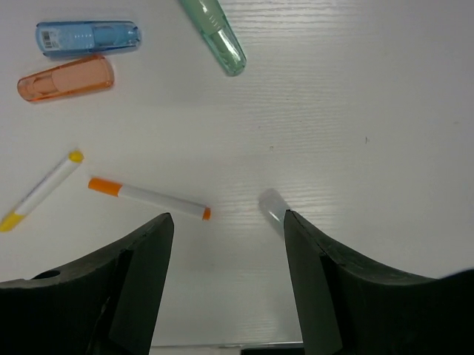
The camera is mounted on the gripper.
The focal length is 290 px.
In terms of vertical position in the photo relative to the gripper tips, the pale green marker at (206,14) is further up.
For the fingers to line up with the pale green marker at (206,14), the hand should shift 2 cm left.
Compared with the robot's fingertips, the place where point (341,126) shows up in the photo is higher.
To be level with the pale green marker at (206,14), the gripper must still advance 18 cm.
